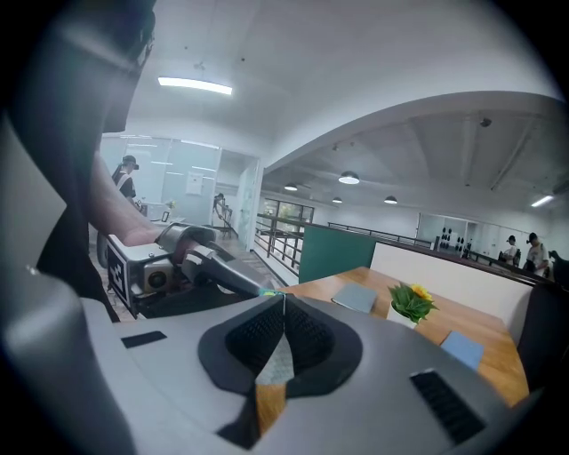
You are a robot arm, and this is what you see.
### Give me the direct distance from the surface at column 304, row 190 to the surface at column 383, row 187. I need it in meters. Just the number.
3.14

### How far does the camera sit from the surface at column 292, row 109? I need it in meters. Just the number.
2.22

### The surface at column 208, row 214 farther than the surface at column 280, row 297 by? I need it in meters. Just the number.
2.59

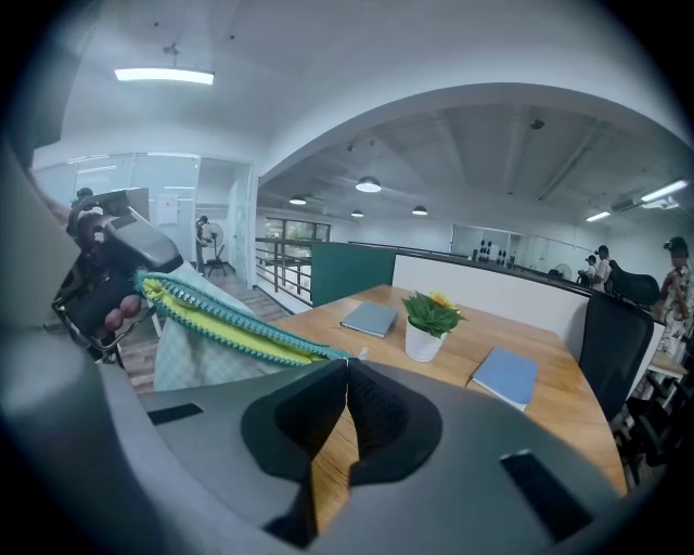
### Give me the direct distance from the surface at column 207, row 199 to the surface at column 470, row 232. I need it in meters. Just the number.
7.69

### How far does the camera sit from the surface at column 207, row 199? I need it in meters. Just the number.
2.83

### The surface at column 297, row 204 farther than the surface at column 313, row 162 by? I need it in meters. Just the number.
1.21

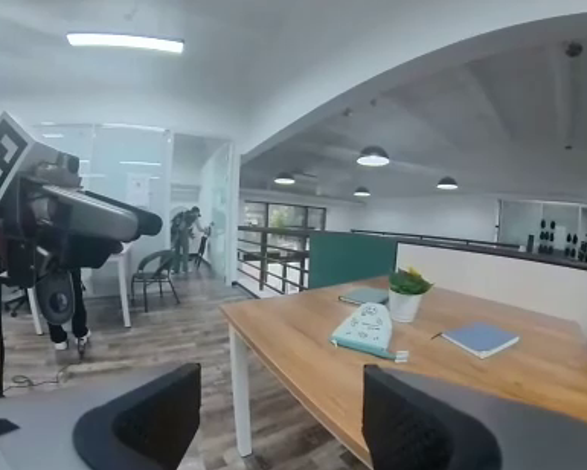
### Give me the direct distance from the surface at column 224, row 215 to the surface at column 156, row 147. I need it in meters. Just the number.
1.45

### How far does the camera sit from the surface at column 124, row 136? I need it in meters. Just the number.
2.60

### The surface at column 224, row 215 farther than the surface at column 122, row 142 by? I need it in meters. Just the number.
0.99

